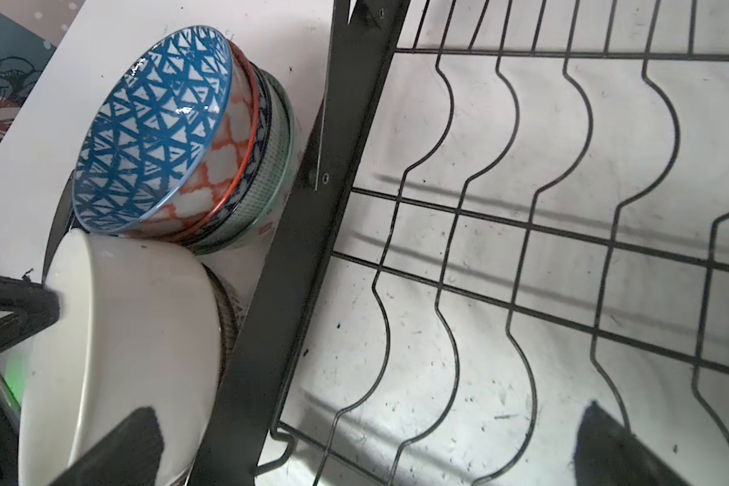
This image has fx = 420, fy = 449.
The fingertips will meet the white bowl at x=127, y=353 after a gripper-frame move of 9.3 centimetres to the left, 4.1 centimetres down and 5.9 centimetres forward.
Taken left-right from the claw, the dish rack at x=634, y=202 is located 12.4 centimetres to the right.
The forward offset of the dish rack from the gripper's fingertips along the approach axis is 10.7 centimetres.
